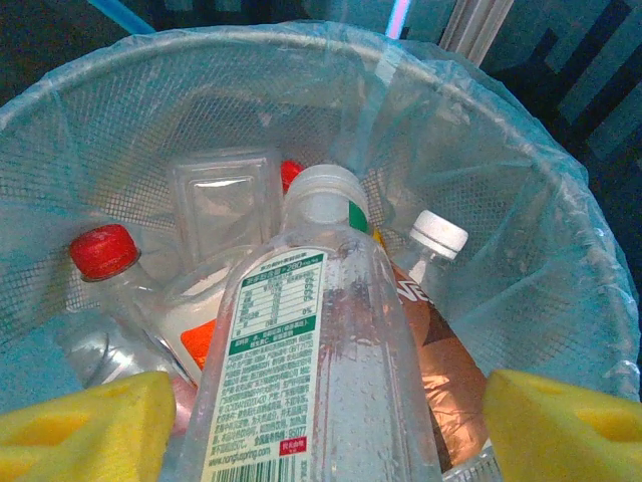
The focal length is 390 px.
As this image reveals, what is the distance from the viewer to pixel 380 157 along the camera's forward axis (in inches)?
10.49

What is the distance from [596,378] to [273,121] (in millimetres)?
218

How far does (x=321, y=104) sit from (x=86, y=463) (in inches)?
8.88

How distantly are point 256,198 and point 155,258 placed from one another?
0.275ft

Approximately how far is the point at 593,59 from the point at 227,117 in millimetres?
289

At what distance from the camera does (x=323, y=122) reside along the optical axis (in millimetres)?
257

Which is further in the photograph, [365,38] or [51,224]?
[365,38]

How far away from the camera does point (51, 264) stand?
7.45 inches

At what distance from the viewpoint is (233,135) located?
25.7cm

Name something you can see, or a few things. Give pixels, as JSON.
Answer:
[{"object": "label", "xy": [265, 372]}]

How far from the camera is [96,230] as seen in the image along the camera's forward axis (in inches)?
8.18

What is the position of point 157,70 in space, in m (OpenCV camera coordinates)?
(-0.087, -0.092, 0.205)

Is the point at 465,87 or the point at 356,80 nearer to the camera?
the point at 465,87

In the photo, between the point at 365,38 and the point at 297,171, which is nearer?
the point at 365,38

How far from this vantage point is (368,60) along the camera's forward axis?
22.0 cm

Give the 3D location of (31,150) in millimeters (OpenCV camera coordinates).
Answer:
(-127, -41, 170)

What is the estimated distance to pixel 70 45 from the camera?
1.143ft

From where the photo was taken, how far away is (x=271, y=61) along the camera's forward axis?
0.732 ft
